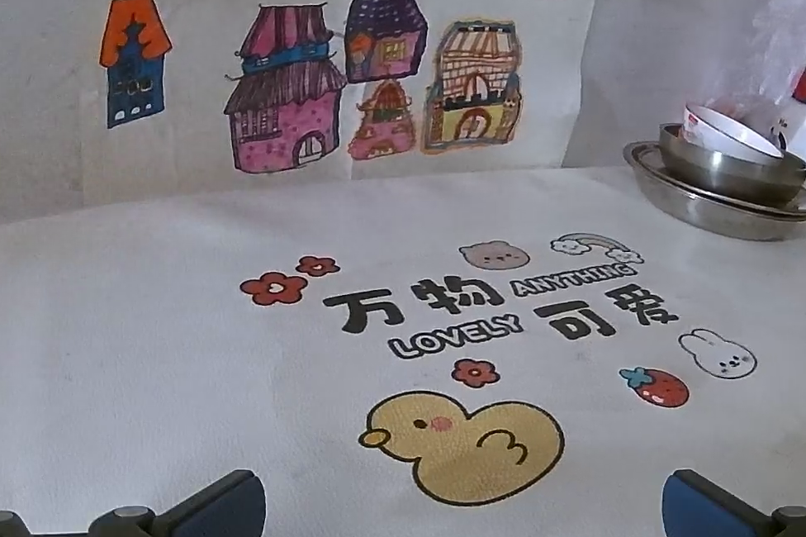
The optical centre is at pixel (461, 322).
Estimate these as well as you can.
Query: What are the coordinates, in cm, of the printed duck in a camera-centered frame with axes x right, y down, z forward?
Result: (0.2, 4.2, 21.8)
